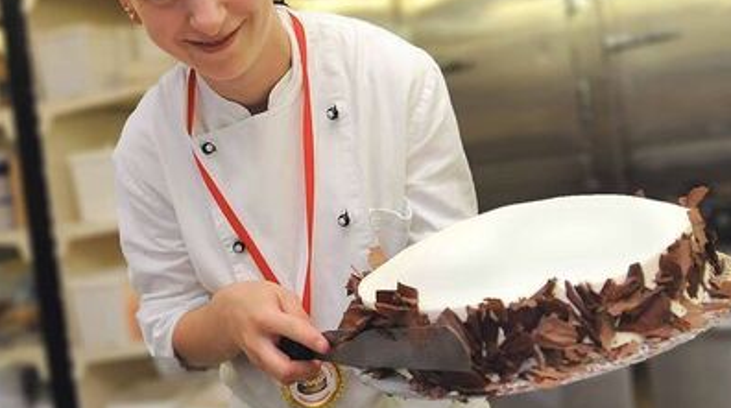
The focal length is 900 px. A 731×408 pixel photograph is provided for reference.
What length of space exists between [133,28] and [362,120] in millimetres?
1527

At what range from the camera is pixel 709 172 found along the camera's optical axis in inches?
127

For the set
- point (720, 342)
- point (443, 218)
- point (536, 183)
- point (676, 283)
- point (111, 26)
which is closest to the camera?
point (676, 283)

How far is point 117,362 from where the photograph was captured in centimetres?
256

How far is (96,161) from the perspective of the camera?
2.33 meters

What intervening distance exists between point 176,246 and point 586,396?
1.34 metres

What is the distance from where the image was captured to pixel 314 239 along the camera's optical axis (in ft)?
3.31

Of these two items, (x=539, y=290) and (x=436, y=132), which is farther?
(x=436, y=132)

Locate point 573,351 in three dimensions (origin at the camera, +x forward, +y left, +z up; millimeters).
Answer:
(741, -165, -117)

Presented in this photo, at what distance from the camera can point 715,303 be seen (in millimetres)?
763

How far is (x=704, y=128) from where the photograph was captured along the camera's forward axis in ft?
10.5

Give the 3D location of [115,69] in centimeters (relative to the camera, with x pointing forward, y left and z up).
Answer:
(235, 67, 36)

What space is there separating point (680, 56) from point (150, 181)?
2577mm

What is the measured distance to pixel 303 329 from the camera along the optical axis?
808mm

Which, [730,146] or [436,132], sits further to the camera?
[730,146]

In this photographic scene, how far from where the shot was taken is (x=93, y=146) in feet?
8.18

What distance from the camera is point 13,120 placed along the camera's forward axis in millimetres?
2342

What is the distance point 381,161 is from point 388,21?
2.03 metres

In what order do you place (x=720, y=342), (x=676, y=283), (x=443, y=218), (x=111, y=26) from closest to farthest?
1. (x=676, y=283)
2. (x=443, y=218)
3. (x=720, y=342)
4. (x=111, y=26)

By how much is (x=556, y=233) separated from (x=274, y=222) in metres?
0.33

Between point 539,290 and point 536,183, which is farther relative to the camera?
point 536,183

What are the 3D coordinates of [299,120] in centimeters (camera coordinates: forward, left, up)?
(101, 7, 9)

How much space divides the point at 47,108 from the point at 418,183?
5.22ft
